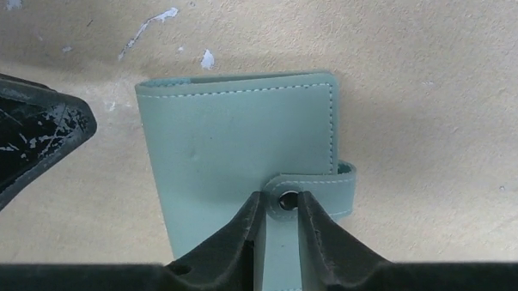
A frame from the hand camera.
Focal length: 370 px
How much farther forward along the approach axis is the card holder at (241, 129) than the fingertips? Report lengths in centimetres. Leave out the unit.
1.7
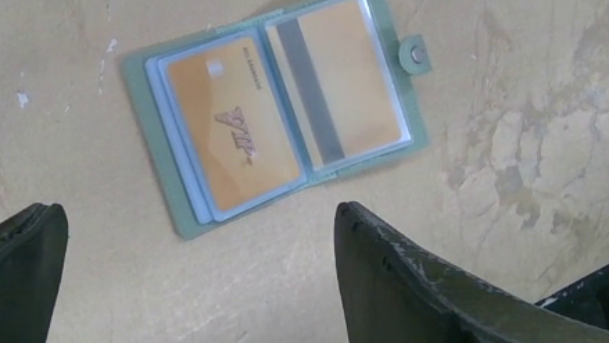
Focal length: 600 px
How much farther forward along the approach axis is the grey-green folding card holder at (296, 40) than the fingertips? Report lengths in centimetres. Leave out the unit.
17.9
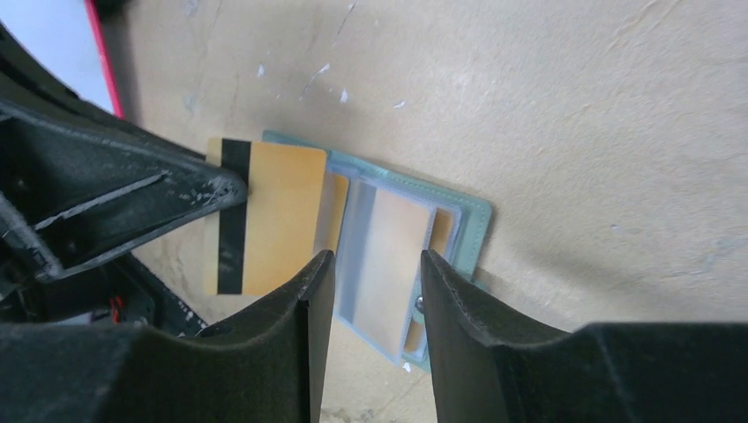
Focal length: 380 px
How much farther forward along the approach axis is the yellow-orange credit card at (260, 233) than the fingertips? Report lengths in centimetres. Leave out the unit.
3.1
